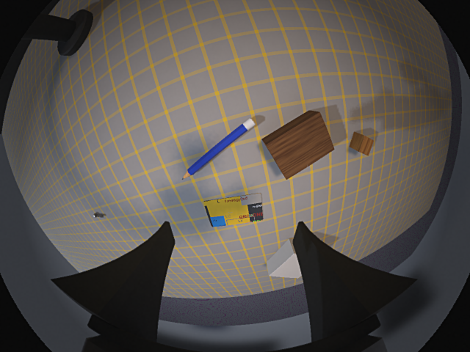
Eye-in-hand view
Gripper-view vertical move to the cube located at x=361, y=143 ... Up.
TCP to the card along tool axis ... 134 mm.
Gripper-view vertical move to the box located at x=284, y=262 ... Down.
the block located at x=299, y=143 offset from fingertips ... Right 73 mm, up 30 mm, forward 103 mm.
side offset from the gripper to the cube located at x=361, y=143 ... Right 176 mm.
Euclidean distance to the pencil from fingertips ... 123 mm.
